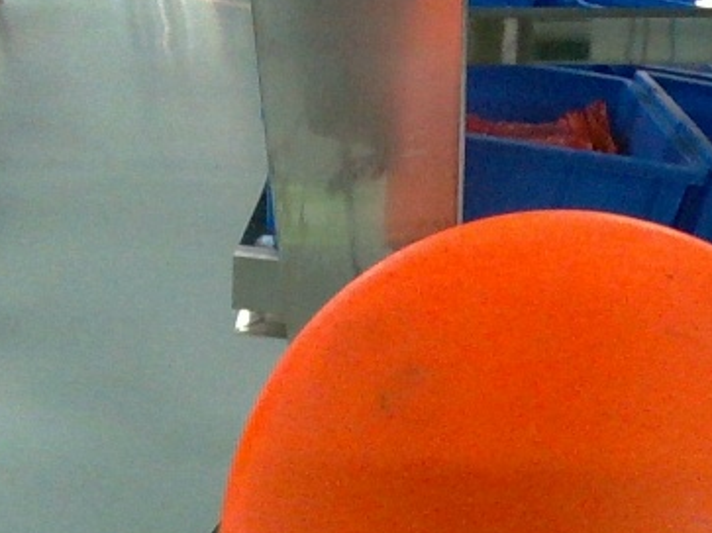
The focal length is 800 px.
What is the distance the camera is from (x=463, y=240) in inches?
2.98

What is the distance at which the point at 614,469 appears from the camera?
0.212 ft

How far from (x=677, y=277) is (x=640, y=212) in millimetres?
828

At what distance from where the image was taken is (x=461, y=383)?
0.228 feet

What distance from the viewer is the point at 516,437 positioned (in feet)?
0.219

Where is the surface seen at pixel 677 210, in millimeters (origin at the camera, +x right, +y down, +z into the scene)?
(372, -66, 885)

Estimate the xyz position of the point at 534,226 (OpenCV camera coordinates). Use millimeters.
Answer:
(17, -4, 74)

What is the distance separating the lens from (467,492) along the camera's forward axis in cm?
6.6

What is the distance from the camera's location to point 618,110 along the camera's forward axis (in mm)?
1094

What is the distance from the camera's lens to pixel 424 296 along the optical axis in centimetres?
7.4

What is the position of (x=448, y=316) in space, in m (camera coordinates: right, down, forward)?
(0.009, 0.005, 0.073)

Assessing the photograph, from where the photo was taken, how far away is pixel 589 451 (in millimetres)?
65

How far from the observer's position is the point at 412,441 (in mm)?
68
